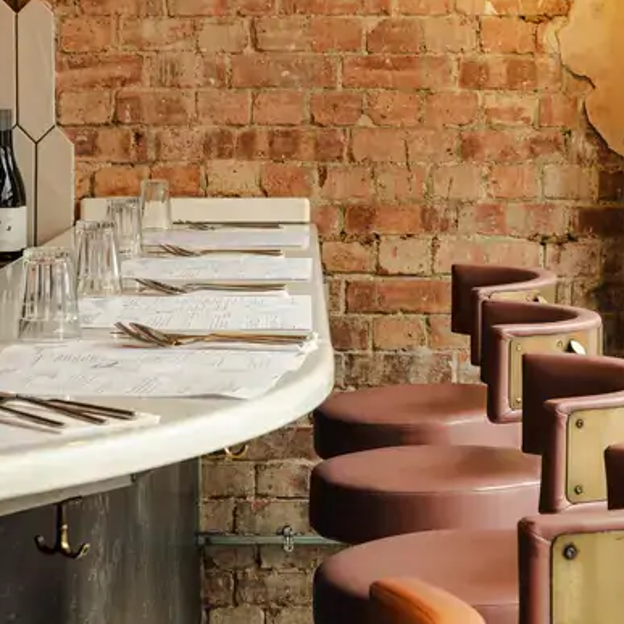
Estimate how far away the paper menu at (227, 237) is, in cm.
328.3
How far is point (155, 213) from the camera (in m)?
3.301
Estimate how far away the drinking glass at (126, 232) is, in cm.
292.5
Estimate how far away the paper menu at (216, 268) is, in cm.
274.0
